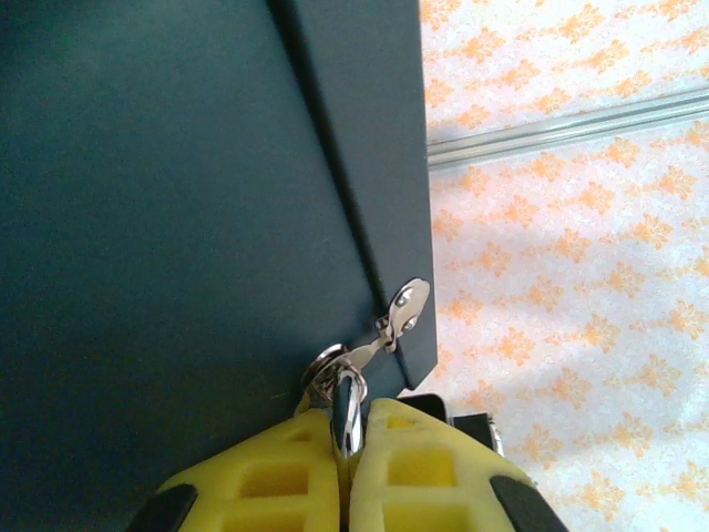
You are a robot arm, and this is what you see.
Does point [499, 413] appear deeper in the image than the padlock near [347, 412]? Yes or no?
Yes.

From where this photo was taken, how far away is point [573, 206]? (Unit: millimeters) Tell me briefly.
706 millimeters, roughly.

What distance separates point [155, 195] from the camera? (Unit: millimeters) Tell me briefly.
Around 60 millimeters.

what depth is point [670, 509] at
(Unit: millimeters) Tell me briefly.
Maybe 561 millimeters.

If I'm looking through this camera, how far away is point [605, 19]? (Unit: millimeters) Tell me briefly.
547 millimeters or so.

Is it the case that point [483, 26] lies farther from the camera than point [448, 329]? Yes or no?
No.

How distant is point [573, 206] from the padlock near [347, 412]? (Unit: millimeters) Tell me briefly.
approx 740 millimeters

Estimate how far point [670, 509] lies from point [605, 19] in the physical scene. (Unit: millimeters) Tell me briefly.
Approximately 635 millimeters.

